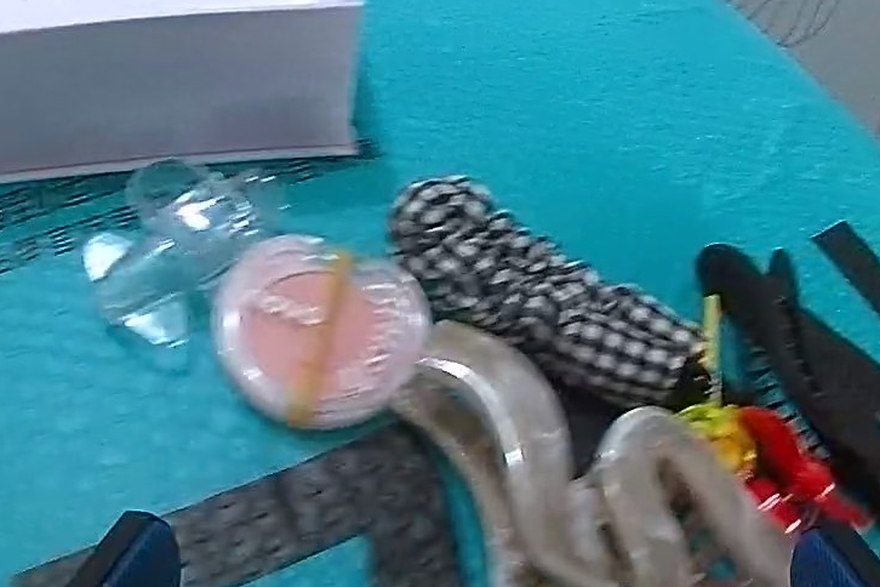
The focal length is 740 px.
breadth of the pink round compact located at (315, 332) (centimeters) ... 5.3
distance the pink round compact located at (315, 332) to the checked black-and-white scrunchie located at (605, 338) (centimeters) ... 7.5
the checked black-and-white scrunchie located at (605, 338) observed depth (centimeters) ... 19.3
